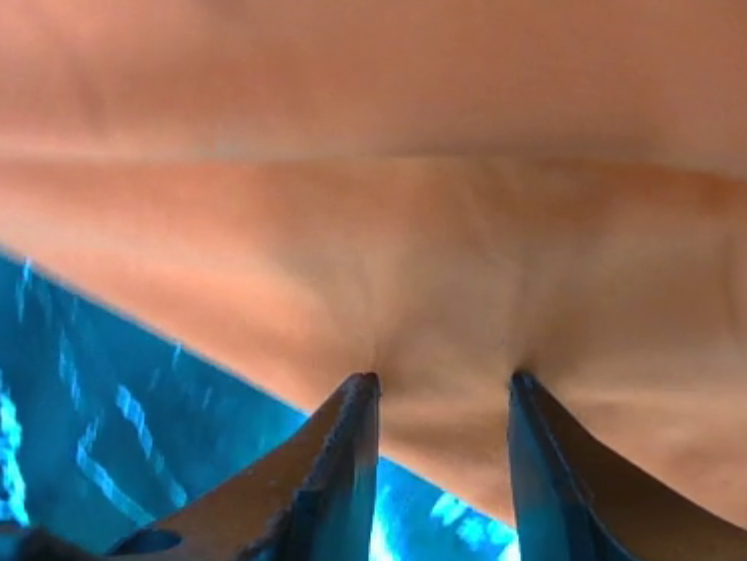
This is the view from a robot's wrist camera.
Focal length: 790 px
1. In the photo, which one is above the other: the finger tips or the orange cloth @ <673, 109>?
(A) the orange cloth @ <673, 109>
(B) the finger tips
(A)
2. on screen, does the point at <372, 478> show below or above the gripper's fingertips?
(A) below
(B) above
(A)
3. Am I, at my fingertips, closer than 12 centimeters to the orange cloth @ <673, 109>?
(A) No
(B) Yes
(B)
